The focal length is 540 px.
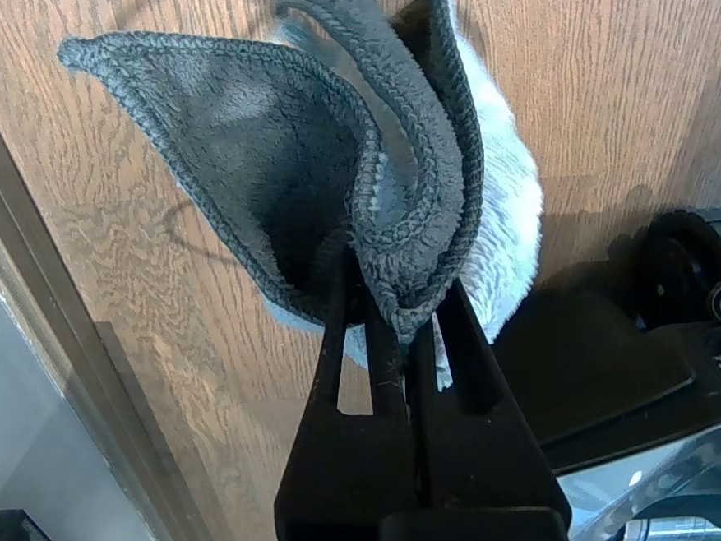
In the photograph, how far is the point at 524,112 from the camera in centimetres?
44.8

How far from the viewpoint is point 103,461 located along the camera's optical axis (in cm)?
59.4

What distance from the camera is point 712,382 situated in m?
0.334

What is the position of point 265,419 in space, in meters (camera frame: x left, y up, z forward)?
(0.123, -0.192, 0.684)

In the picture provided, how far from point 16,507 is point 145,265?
23.2 centimetres

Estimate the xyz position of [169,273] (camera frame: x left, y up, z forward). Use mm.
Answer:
(187, -3, 521)

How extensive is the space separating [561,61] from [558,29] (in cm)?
2.5

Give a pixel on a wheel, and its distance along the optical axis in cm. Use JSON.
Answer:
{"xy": [716, 257], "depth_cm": 44.1}

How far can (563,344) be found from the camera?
1.482 ft

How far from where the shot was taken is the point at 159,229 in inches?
19.21

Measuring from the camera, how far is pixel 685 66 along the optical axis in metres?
0.435

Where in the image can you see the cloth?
(313, 164)

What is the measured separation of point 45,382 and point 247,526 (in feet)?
1.643

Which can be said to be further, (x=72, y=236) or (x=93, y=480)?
(x=93, y=480)

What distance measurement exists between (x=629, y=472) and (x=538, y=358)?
125 millimetres

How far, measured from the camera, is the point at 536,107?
44.7cm

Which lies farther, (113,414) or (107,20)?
(113,414)

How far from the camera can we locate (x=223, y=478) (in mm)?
764
